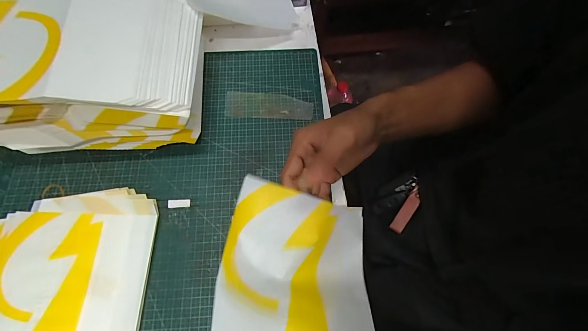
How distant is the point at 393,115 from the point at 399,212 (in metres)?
0.21

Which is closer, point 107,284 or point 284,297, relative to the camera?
point 284,297

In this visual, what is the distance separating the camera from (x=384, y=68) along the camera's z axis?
1268 mm

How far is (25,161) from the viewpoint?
0.39 metres

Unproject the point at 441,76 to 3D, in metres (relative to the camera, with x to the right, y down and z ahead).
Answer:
(0.181, -0.109, 0.357)

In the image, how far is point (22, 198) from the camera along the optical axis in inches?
14.62

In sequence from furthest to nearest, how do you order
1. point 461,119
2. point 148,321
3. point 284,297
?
point 461,119 → point 148,321 → point 284,297

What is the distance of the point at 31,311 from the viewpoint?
1.045 ft

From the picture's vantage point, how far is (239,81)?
0.43 metres

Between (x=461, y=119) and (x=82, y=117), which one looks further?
(x=461, y=119)

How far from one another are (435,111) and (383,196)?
0.637 ft

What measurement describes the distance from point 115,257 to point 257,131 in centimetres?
23.1

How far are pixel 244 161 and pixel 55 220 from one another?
0.780 ft

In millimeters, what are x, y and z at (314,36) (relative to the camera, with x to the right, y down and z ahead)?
(33, -207, 468)

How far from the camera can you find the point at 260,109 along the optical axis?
1.367ft

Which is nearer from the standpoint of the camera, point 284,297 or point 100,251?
point 284,297

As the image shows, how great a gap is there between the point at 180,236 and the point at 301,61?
0.995ft

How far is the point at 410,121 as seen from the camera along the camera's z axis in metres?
0.34

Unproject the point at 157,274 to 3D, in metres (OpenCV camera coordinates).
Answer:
(-0.157, 0.125, 0.336)

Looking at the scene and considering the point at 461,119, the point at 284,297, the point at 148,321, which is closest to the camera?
the point at 284,297

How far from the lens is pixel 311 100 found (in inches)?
16.66

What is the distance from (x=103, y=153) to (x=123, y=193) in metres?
0.07

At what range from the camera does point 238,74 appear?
44.0 cm
